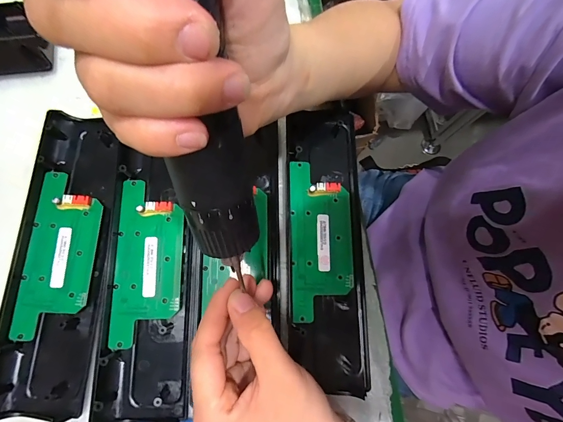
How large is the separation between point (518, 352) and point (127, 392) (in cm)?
30.4

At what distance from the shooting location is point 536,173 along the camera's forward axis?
0.21m

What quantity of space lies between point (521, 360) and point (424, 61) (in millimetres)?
248

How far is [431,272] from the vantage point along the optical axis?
32.8 centimetres

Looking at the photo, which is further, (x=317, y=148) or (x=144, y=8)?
(x=317, y=148)

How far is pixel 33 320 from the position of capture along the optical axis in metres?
0.24

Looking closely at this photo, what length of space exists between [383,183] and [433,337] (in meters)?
0.23

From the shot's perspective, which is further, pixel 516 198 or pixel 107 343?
pixel 107 343

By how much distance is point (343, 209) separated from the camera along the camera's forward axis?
0.896ft

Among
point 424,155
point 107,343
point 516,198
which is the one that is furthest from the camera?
point 424,155

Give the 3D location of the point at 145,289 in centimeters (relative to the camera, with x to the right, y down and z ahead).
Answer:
(-11.3, 6.5, 25.2)

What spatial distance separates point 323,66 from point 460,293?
239 millimetres

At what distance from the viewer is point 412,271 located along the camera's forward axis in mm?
356

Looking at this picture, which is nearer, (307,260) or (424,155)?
(307,260)

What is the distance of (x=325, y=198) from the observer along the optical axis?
27.6cm

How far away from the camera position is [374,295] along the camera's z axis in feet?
0.90

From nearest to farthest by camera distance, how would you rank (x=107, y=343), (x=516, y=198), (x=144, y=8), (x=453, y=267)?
(x=144, y=8) < (x=516, y=198) < (x=107, y=343) < (x=453, y=267)

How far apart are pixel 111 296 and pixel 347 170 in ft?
0.76

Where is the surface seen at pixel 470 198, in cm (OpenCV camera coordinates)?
(16.4, -1.1, 26.6)

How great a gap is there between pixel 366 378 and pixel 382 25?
11.29 inches

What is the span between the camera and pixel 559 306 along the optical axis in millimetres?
208

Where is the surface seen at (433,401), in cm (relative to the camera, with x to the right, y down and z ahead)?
(19.8, 24.8, 39.7)

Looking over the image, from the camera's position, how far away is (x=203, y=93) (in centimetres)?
9.4
